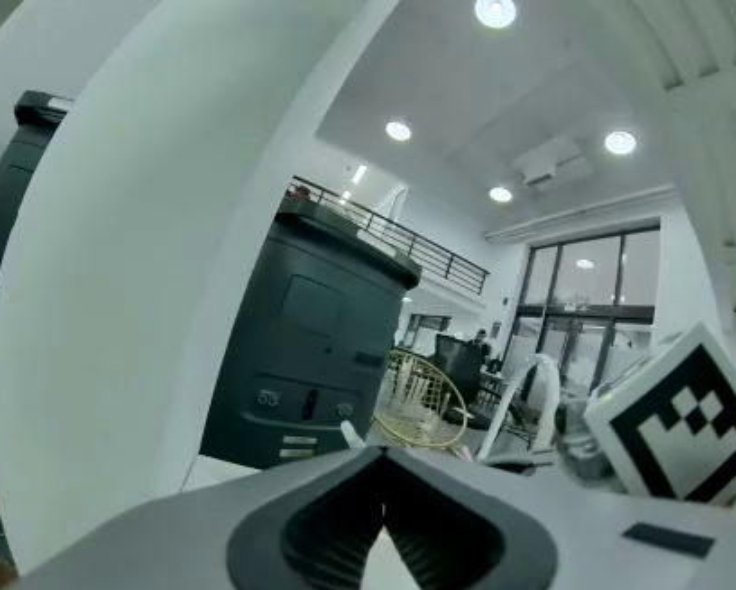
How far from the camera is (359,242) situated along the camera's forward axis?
0.680 metres

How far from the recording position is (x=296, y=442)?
65.4 cm

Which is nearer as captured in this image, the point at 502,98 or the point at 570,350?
the point at 502,98

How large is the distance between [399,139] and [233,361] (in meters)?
6.132

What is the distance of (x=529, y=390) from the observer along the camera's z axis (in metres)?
4.928

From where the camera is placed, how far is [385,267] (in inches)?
30.79

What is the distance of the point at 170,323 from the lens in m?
0.186

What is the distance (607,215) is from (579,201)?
63.3 cm

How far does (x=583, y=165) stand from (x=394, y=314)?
5.821m

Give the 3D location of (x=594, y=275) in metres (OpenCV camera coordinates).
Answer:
(4.625, -0.486, 4.585)

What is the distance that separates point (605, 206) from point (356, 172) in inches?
212.50

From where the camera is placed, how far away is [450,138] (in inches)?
201.50

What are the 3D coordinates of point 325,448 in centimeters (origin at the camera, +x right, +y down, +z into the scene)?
(-12.6, 43.8, 70.7)

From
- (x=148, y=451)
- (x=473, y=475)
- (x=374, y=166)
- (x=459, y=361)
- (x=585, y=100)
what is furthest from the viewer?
(x=374, y=166)

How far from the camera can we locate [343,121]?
5543 mm

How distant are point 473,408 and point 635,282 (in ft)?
14.990

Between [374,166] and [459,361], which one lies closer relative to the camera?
[459,361]

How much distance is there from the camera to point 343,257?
2.329 ft

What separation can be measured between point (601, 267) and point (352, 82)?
6.124 meters

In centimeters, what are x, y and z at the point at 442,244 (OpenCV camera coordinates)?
(190.3, -131.3, 678.3)

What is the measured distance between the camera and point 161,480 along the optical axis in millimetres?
186

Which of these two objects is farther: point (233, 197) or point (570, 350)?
point (570, 350)

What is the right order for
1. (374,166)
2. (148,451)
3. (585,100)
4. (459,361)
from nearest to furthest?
1. (148,451)
2. (459,361)
3. (585,100)
4. (374,166)
